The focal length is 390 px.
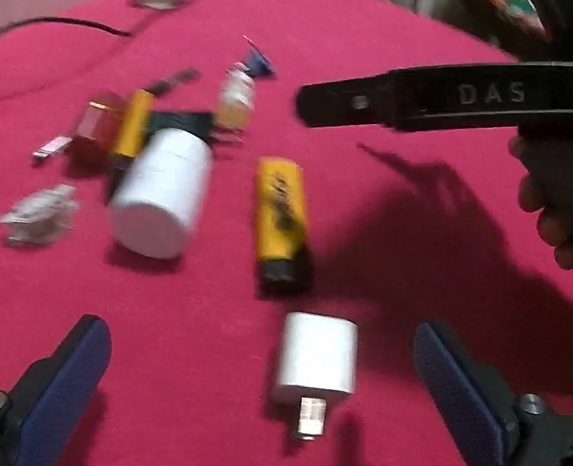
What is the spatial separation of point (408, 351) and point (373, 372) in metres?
0.021

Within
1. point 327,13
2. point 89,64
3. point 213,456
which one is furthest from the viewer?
point 327,13

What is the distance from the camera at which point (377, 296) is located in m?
0.182

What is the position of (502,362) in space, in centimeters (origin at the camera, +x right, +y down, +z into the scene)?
(10.9, 6.5, 16.5)

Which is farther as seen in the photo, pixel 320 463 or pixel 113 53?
pixel 113 53

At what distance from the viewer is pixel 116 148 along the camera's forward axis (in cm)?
19.3

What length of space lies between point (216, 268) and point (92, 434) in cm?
9.2

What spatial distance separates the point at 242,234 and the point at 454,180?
0.517ft

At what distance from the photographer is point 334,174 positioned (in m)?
0.235

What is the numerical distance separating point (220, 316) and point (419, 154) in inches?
7.35

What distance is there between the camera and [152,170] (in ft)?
0.531

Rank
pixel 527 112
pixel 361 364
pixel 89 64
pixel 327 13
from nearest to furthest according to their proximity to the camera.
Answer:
pixel 527 112 < pixel 361 364 < pixel 89 64 < pixel 327 13

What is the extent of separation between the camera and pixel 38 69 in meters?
0.277

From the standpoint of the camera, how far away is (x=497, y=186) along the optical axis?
0.851ft

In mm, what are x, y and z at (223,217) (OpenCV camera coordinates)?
(-33, -8, 199)

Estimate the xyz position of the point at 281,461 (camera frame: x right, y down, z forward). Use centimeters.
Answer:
(-0.1, 8.5, 12.7)

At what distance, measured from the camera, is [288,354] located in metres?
0.135

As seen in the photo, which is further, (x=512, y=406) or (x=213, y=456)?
(x=213, y=456)

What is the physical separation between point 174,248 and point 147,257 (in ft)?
0.061

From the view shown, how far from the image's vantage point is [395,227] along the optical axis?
0.699ft

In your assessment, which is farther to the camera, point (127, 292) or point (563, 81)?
point (127, 292)

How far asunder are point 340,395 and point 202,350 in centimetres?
5.9

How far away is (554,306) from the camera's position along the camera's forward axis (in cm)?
19.3
